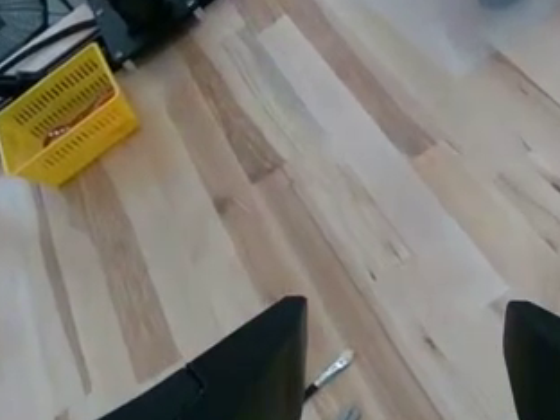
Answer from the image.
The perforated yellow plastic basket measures 16.4cm across.
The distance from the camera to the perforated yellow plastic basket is 63.0cm.
